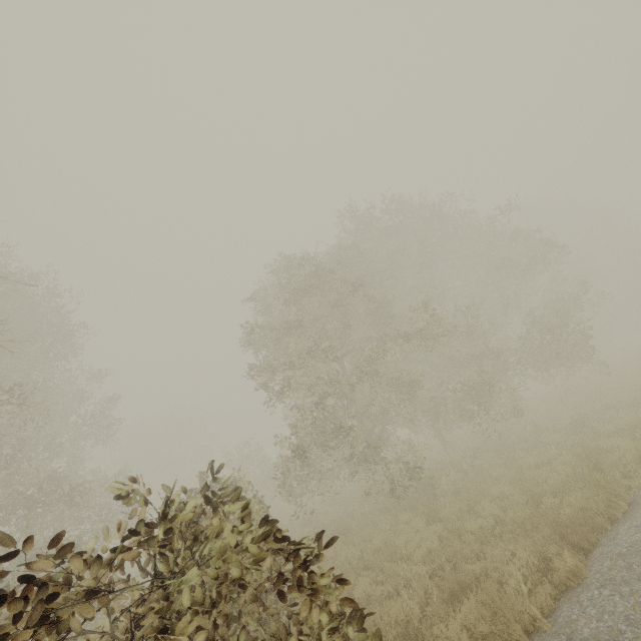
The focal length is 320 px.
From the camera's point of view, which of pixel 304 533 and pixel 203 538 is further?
pixel 304 533

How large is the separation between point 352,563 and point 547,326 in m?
13.8

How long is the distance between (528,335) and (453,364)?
358 centimetres

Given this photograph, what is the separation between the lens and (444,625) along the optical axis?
446 cm

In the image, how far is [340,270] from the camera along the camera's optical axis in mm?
14742

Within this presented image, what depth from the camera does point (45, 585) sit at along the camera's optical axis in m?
2.28

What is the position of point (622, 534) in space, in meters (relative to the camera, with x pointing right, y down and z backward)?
(4.62, 3.27, -4.90)

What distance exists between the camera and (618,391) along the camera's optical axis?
1368cm

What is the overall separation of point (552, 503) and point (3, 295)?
22.5 meters

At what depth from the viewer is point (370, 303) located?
16984 mm

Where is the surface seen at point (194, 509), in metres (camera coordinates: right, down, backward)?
(-1.49, 2.24, -3.80)

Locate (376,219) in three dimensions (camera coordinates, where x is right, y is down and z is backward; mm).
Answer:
(3190, -5776, -18391)

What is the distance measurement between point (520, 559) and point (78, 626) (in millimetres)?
6604

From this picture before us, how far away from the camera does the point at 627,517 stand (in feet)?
17.4

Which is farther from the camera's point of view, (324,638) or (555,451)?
(555,451)

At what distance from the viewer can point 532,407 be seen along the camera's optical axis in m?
18.5

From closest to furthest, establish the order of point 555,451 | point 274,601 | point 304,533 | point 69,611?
1. point 69,611
2. point 274,601
3. point 555,451
4. point 304,533

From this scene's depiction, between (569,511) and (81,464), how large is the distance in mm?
21522

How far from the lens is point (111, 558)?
2.69 meters

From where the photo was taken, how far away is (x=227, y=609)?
3.12 metres

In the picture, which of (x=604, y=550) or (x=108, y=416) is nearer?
(x=604, y=550)

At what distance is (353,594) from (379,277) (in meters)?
11.9

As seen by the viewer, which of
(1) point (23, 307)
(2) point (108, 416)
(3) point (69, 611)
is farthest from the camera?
(2) point (108, 416)
